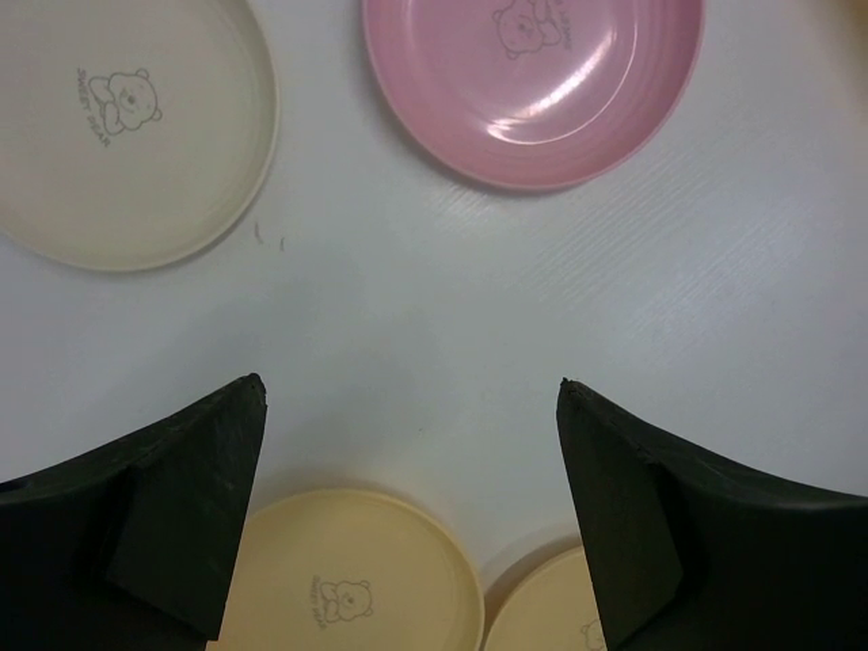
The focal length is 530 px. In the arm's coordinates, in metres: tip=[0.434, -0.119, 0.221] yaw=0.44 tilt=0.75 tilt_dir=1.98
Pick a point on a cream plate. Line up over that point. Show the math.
Cream plate: pixel (122, 122)
Going straight down, the gripper lands at: (418, 317)
Offset right in the picture ≈ -0.176 m
Offset up in the picture ≈ 0.122 m
Picture right, in the arm's axes = (cos(yaw), sin(yaw)) = (cos(0.44), sin(0.44)) = (0.905, 0.426)
Picture up, in the arm's axes = (-sin(yaw), cos(yaw)) = (-0.426, 0.905)
Move = offset right × picture right + offset up × picture up = -0.176 × (0.905, 0.426) + 0.122 × (-0.426, 0.905) = (-0.211, 0.035) m
Target = tip + move = (0.434, -0.119) + (-0.211, 0.035) = (0.223, -0.084) m
Length of the move = √((-0.211)² + 0.035²) = 0.214 m
Already lined up (within 0.02 m)? 0.214 ≥ 0.02, so no
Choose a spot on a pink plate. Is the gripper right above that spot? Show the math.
Pink plate: pixel (536, 82)
Going straight down, the gripper lands at: (418, 317)
Offset right in the picture ≈ 0.075 m
Offset up in the picture ≈ 0.148 m
Picture right, in the arm's axes = (cos(yaw), sin(yaw)) = (cos(0.44), sin(0.44)) = (0.905, 0.426)
Picture up, in the arm's axes = (-sin(yaw), cos(yaw)) = (-0.426, 0.905)
Move = offset right × picture right + offset up × picture up = 0.075 × (0.905, 0.426) + 0.148 × (-0.426, 0.905) = (0.005, 0.166) m
Target = tip + move = (0.434, -0.119) + (0.005, 0.166) = (0.439, 0.047) m
Length of the move = √(0.005² + 0.166²) = 0.166 m
Lined up (within 0.02 m)? 0.166 ≥ 0.02, so no
